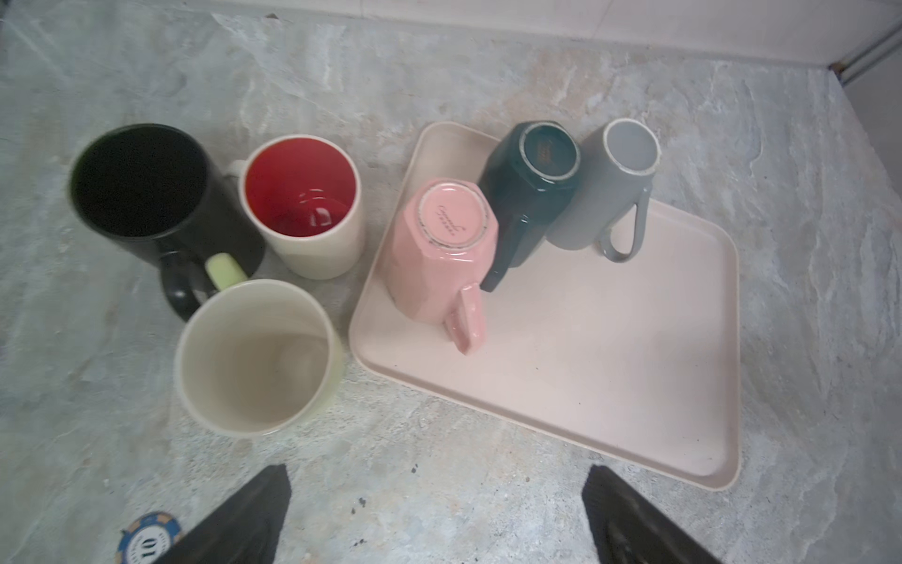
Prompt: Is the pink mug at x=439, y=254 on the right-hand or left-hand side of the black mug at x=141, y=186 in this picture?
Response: right

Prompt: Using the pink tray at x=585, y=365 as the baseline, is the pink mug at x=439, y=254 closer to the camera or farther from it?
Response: closer

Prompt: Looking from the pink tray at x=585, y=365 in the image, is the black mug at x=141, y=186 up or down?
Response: up

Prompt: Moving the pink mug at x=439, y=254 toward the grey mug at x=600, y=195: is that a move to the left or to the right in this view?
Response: right

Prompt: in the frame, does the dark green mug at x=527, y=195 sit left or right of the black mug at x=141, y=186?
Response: right

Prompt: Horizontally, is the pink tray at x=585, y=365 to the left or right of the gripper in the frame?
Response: right

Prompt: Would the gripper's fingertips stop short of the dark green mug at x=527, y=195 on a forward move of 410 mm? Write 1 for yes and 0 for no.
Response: 0

